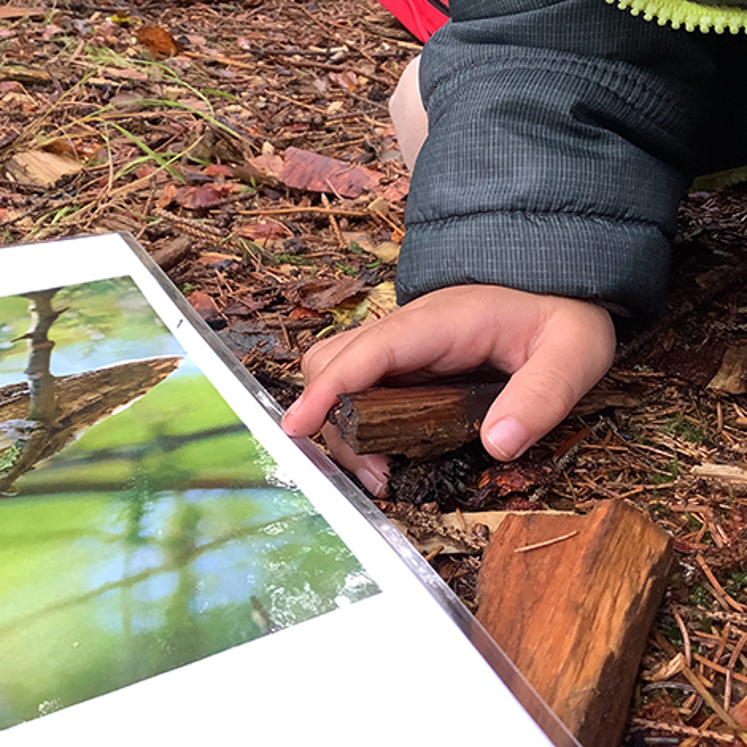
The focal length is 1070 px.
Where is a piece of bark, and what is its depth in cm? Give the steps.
Position in the image: (433, 415)
Opposite edges: (331, 421), (636, 399)
Span in pixels = sqrt((636 - 331)^2 + (421 - 399)^2) = 306 px
Actual span ≈ 10.0 cm
Depth = focal length * actual span / span in pixels = 1070 * 10.0 / 306 = 35.0 cm
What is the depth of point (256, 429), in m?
0.347
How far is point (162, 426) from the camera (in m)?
0.347
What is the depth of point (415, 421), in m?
0.349
